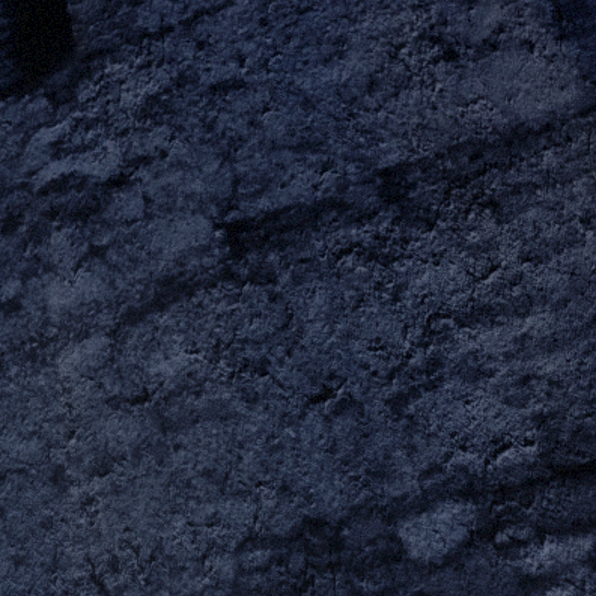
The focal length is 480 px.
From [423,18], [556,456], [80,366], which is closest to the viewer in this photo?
[556,456]

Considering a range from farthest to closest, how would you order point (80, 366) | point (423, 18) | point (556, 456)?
1. point (80, 366)
2. point (423, 18)
3. point (556, 456)

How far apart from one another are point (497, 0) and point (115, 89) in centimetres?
132

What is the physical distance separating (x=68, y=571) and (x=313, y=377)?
967mm

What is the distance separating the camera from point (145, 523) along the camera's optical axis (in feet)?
5.22

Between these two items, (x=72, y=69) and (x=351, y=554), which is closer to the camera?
(x=351, y=554)

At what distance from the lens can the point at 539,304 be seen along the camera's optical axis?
135cm

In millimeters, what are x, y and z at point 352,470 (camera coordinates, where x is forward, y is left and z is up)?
(1458, -166, -492)

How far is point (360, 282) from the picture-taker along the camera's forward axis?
1466 mm

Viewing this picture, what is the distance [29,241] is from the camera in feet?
5.62

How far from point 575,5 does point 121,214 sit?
4.03m

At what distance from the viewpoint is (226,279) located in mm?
1557

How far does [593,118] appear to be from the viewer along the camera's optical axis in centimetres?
133

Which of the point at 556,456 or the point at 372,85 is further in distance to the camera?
the point at 372,85

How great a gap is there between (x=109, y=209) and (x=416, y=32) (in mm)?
1174

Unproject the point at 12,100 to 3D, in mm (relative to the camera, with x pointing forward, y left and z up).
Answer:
(1749, 1025, 723)

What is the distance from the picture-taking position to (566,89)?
4.41 ft

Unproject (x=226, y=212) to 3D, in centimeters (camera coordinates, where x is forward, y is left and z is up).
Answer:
(156, 23, 28)

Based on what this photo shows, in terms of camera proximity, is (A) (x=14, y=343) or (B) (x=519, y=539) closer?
(B) (x=519, y=539)

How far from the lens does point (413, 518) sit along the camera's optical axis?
4.65 feet

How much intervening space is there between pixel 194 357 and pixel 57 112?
1004mm

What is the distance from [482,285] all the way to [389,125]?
57 cm

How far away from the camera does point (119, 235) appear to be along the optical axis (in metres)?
1.64
